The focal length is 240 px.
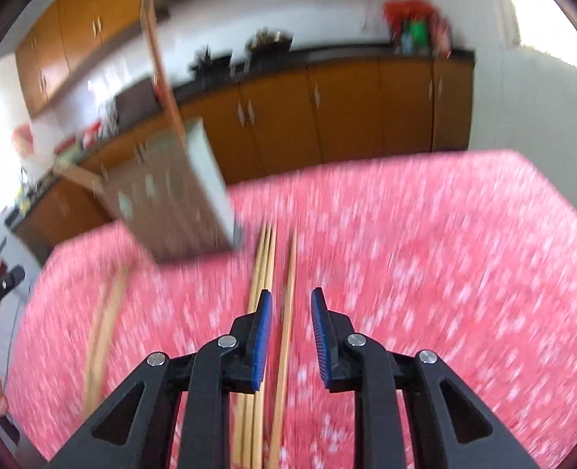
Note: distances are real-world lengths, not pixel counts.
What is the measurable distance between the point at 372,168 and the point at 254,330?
13.54 inches

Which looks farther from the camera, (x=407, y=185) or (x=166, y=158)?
(x=407, y=185)

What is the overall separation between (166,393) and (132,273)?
307 mm

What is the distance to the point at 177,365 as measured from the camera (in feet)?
0.231

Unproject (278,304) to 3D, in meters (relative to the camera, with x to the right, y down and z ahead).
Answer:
(-0.009, 0.067, 0.219)

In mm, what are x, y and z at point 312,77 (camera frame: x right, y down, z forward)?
(128, -870, 1095)

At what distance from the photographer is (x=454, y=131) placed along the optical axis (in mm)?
1273

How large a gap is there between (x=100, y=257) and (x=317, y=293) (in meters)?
0.444

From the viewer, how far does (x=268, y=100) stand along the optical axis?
1182 millimetres

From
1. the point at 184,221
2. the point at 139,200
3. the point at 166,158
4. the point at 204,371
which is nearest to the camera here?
the point at 204,371

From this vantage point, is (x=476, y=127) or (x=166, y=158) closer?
(x=166, y=158)

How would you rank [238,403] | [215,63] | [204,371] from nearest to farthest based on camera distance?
[204,371]
[238,403]
[215,63]

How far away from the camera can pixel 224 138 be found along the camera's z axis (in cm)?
132.0

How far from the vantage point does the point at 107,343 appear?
8.24 inches

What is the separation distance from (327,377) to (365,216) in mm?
242

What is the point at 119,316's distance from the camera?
0.787 feet

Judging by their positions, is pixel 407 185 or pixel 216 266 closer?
pixel 216 266

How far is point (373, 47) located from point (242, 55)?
1.024 meters

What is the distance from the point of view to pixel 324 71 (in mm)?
1071

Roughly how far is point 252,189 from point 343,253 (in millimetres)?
200

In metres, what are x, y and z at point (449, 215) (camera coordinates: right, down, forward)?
(0.207, -0.025, 0.252)

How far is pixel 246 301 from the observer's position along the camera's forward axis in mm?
228

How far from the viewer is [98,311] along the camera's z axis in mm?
251
